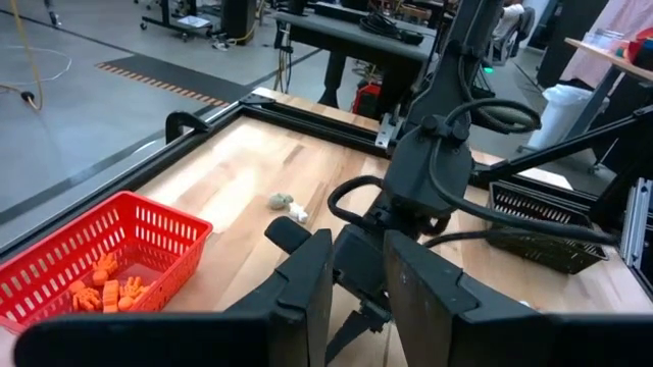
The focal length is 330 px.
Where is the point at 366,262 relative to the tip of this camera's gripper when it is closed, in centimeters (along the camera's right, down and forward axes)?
(1.8, 3.7, 13.6)

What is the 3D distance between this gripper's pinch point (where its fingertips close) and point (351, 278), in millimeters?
144

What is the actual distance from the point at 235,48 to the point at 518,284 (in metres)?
4.198

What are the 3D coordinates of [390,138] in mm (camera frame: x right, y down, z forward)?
(121, -97, 661)

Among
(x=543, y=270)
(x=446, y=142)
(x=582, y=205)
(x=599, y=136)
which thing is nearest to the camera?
(x=446, y=142)

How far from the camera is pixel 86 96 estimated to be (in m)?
2.341

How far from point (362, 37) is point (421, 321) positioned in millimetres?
921

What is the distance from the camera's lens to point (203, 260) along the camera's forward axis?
367 millimetres

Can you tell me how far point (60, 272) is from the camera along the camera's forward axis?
0.297 m

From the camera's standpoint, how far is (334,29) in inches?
35.53

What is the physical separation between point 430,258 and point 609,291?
0.544 meters

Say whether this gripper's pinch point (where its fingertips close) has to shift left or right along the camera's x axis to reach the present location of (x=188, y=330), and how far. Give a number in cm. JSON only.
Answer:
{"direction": "left", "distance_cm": 2.5}

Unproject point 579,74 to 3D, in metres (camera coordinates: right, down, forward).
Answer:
(2.809, -1.258, 3.680)

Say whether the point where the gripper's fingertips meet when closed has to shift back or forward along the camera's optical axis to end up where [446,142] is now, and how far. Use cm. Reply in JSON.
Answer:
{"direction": "forward", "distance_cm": 14.1}

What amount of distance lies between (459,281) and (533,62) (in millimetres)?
5904

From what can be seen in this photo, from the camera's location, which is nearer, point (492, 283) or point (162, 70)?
point (492, 283)

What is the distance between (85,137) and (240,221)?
2.058 m

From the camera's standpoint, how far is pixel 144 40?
3557mm

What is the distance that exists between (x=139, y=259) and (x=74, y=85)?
2831mm

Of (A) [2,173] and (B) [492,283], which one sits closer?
(B) [492,283]

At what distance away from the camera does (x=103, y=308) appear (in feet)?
0.960

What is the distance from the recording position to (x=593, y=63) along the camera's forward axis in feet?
11.354

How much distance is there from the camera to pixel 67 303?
295 mm

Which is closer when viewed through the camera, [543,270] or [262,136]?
[543,270]

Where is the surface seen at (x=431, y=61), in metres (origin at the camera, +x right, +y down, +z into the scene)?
(0.264, -0.325, 0.856)

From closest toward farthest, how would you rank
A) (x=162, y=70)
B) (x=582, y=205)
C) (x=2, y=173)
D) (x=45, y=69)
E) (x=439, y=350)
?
(x=439, y=350), (x=582, y=205), (x=2, y=173), (x=45, y=69), (x=162, y=70)

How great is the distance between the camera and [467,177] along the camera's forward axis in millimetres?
244
